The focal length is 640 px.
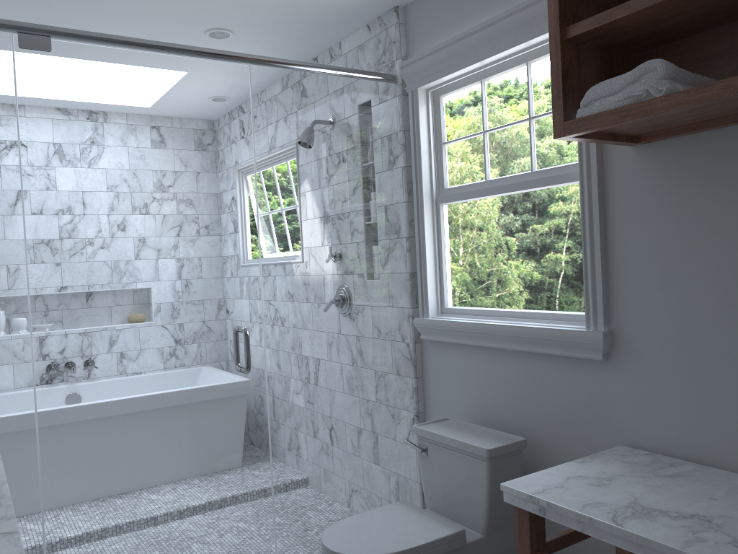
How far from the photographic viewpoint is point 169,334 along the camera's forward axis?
6.23 metres

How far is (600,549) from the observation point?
7.10 ft

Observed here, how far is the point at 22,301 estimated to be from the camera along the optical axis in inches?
231

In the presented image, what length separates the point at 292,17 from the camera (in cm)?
298

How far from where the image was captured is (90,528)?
14.5 ft

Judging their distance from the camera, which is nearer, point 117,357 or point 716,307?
point 716,307

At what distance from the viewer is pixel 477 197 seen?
2.63 metres

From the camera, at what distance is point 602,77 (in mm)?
1846

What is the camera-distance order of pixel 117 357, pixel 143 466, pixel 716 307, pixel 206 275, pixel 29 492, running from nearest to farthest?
pixel 716 307 < pixel 29 492 < pixel 143 466 < pixel 117 357 < pixel 206 275

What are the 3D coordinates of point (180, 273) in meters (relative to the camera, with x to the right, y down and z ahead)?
(-1.93, -0.04, 6.55)

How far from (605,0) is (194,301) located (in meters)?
5.36

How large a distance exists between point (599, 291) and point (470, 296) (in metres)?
12.6

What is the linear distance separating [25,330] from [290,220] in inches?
105

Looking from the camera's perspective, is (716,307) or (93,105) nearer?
(716,307)

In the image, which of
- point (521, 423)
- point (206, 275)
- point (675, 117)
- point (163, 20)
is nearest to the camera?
point (675, 117)

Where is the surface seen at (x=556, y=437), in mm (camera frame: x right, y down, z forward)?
(673, 577, 2300)

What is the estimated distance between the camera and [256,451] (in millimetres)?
5888

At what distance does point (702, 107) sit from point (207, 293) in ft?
18.6

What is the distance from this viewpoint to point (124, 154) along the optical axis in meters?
6.84

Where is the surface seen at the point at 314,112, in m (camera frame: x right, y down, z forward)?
(-0.58, -1.77, 6.87)

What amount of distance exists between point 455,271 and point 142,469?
10.6 meters

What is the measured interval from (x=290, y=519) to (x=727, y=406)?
3.85 m

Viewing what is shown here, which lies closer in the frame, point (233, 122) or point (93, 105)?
point (93, 105)
